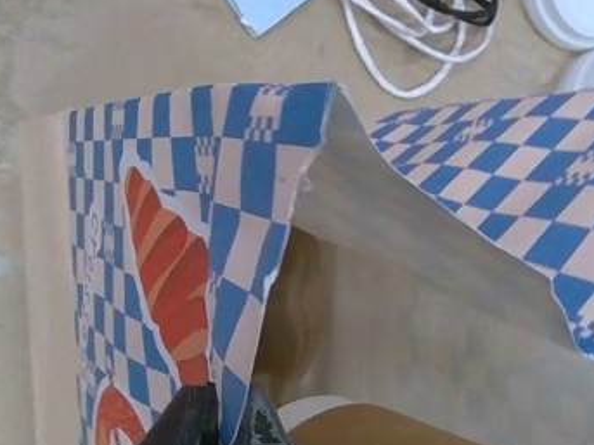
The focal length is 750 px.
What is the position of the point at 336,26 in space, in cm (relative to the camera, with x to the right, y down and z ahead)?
(2.2, -11.2, 43.9)

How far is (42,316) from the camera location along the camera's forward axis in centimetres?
37.1

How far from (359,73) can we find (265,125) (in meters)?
0.331

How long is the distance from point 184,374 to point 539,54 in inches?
16.24

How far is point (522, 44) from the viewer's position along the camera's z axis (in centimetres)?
49.1

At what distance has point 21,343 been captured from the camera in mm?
367

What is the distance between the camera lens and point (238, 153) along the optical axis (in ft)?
0.430

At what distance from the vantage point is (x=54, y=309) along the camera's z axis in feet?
1.225

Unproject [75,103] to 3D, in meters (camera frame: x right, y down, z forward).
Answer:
(-0.114, -0.061, 0.380)

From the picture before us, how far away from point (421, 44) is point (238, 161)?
352mm

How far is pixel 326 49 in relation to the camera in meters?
0.436

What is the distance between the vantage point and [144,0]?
39.4cm

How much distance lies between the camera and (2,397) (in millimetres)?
363

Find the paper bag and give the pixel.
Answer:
(560,177)

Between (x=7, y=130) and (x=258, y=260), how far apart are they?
0.287 m
